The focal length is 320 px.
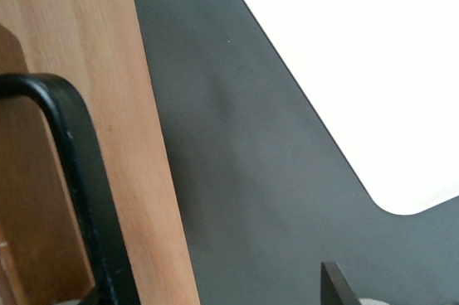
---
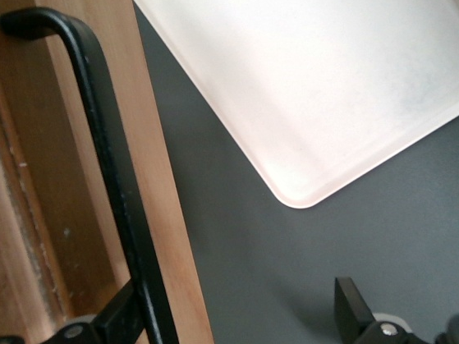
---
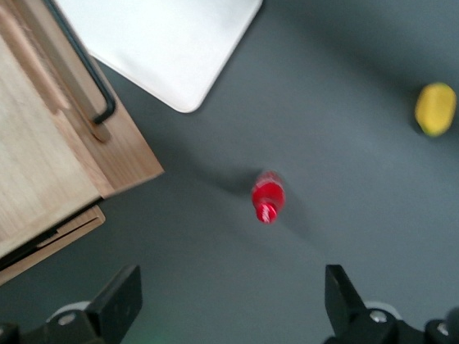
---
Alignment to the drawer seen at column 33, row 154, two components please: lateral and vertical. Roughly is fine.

left 27 cm, up 3 cm

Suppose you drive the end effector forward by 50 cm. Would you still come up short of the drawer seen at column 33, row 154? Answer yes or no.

no

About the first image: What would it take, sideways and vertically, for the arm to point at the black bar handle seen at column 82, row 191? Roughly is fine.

left 4 cm, up 5 cm

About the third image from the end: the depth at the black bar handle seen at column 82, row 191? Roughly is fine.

11 cm

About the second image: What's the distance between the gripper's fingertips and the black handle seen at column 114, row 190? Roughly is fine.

7 cm

